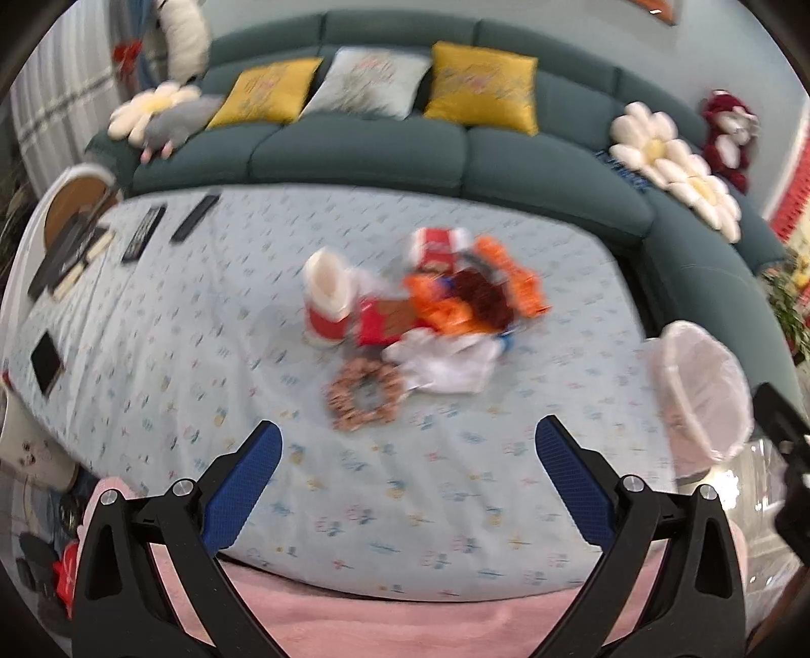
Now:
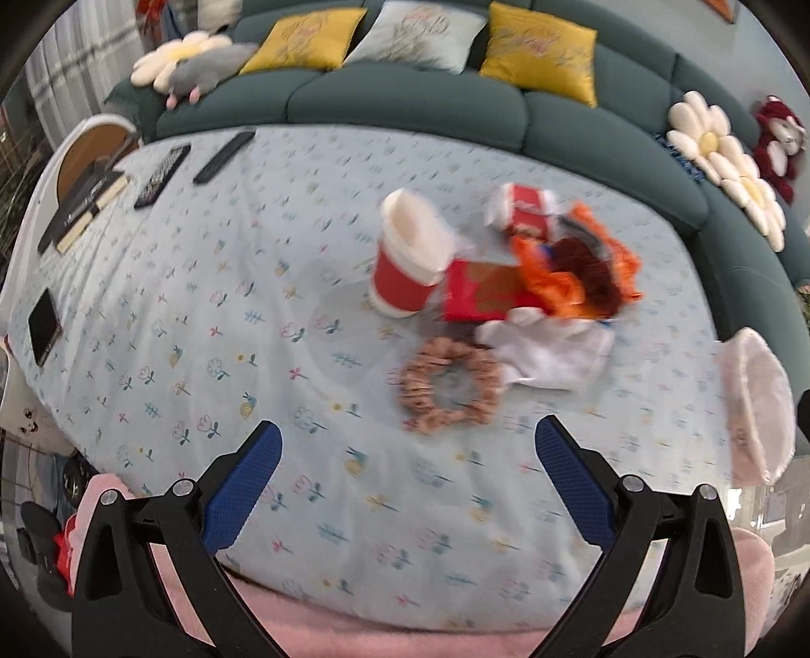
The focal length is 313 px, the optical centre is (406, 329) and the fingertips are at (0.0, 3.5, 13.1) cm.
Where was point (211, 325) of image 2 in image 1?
[192, 359]
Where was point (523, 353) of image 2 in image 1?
[422, 365]
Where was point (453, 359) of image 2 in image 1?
[368, 374]
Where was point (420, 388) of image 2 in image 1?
[339, 396]
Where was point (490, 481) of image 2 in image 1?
[402, 467]
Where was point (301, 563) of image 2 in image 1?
[261, 534]
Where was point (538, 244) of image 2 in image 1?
[438, 278]
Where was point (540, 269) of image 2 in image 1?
[430, 299]
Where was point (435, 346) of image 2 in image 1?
[352, 366]
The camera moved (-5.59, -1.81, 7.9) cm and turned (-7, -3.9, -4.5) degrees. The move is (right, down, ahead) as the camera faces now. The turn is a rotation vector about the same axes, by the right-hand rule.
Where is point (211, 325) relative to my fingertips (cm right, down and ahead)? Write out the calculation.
Match in image 1: (192, 359)
Lens distortion: too large to triangulate
Depth by eye ≈ 25.5 cm
Right of the camera ≈ -18.4 cm
Down from the camera ≈ -0.3 cm
Offset = (right, down, depth) - fingertips = (-18.4, -0.3, 25.5) - (0.0, 3.5, 13.1) = (-18.4, -3.8, 12.4) cm
Between the fingers? no
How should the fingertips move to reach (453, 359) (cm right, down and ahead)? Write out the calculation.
Match in image 1: (368, 374)
Lens distortion: small
Corrected for the turn = (368, 374) rotated by (7, 3.9, 4.5) degrees = (388, 333)
Disparity in x = 388 - 453 = -65 px
Pixels from centre = 388 - 406 = -18 px
Depth = (focal length × move right - pixels from centre × move ahead) / disparity = (313 × (-5.59) - (-18) × 7.9) / (-65) = (-1749.67 - (-142.2)) / (-65) = -1607.47 / (-65) = 24.7 cm
Right of the camera = (x - centre x) × depth / focal length = (453 - 406) × 24.7 / 313 = 3.7 cm
Down from the camera = (y - centre y) × depth / focal length = (359 - 329) × 24.7 / 313 = 2.4 cm
Offset = (right, down, depth) - fingertips = (3.7, 2.4, 24.7) - (0.0, 3.5, 13.1) = (3.7, -1.1, 11.6) cm
Between the fingers? no
